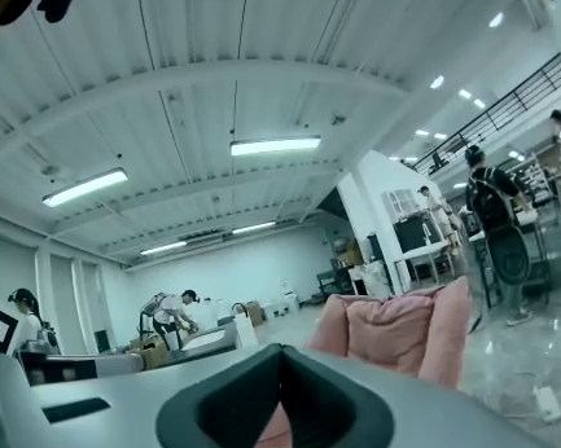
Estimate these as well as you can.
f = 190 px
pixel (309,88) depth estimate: 2.01 m
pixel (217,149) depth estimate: 2.51 m
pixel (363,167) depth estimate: 3.45 m
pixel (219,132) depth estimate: 2.26 m
